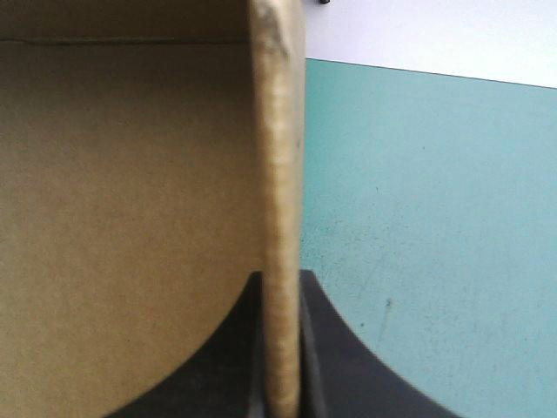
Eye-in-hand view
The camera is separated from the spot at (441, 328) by 44.7 centimeters.
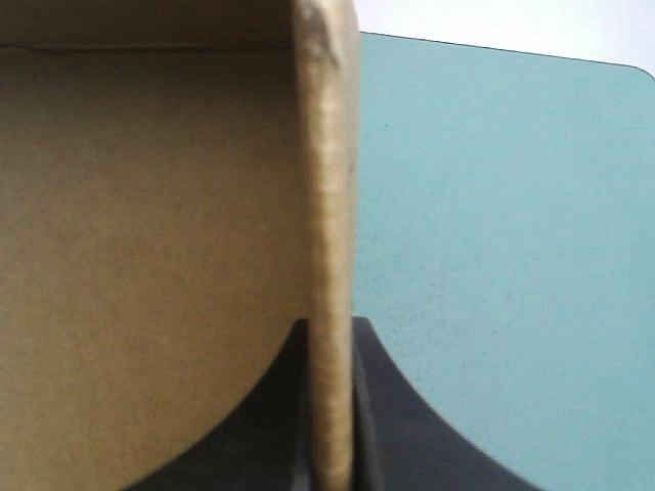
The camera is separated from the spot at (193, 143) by 18.4 centimeters.
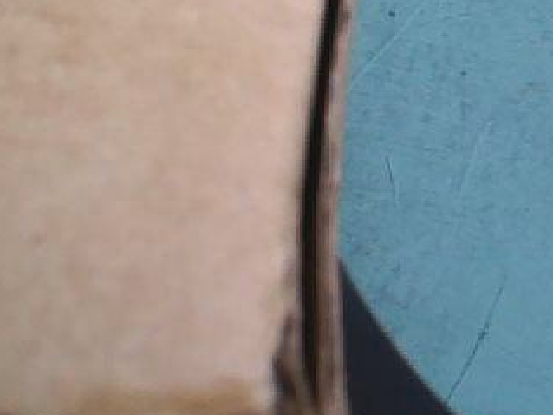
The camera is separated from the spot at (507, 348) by 26.3 centimeters.
